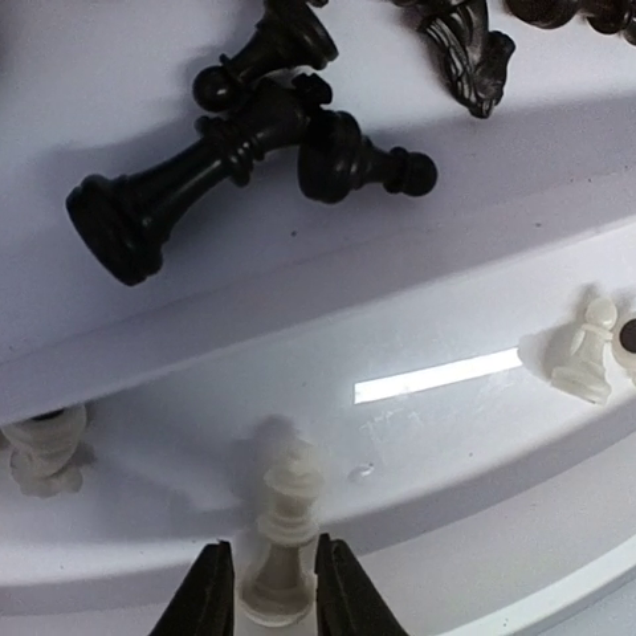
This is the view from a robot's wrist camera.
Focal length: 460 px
- In the end effector's frame, what is the left/right and up/down move toward the white pawn at pixel (581, 378)?
A: left 7 centimeters and down 4 centimeters B: right 7 centimeters and up 4 centimeters C: left 7 centimeters and up 4 centimeters D: right 7 centimeters and down 4 centimeters
- B: right 7 centimeters and up 4 centimeters
